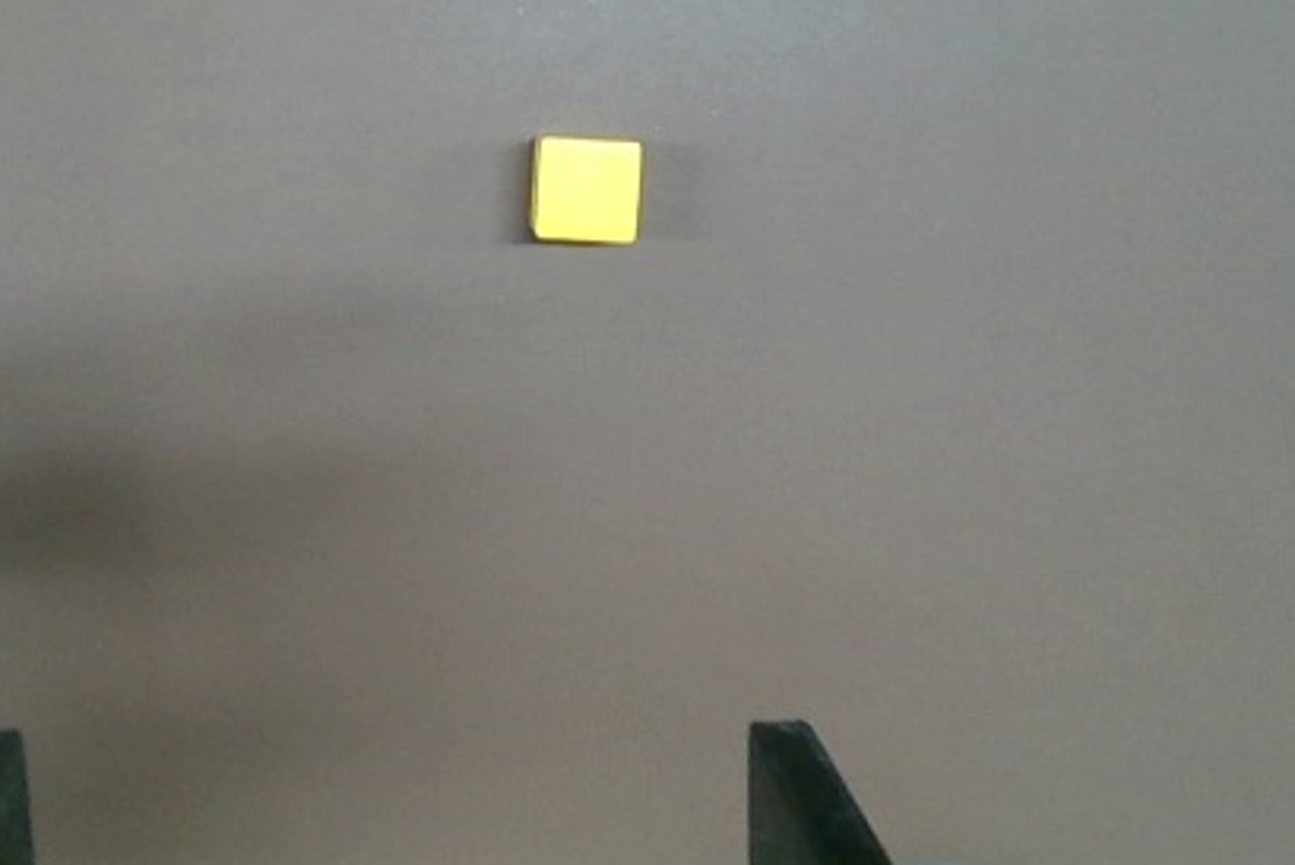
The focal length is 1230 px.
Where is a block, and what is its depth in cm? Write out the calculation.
Location: (584, 175)
Opposite edges: (533, 190), (641, 190)
Span in the image = 641 - 533 = 108 px
Real span: about 5.4 cm
Depth = focal length * real span / span in the image = 1230 * 5.4 / 108 = 61.5 cm
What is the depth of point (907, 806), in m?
0.707
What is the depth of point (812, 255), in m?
0.660
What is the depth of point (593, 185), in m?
0.616
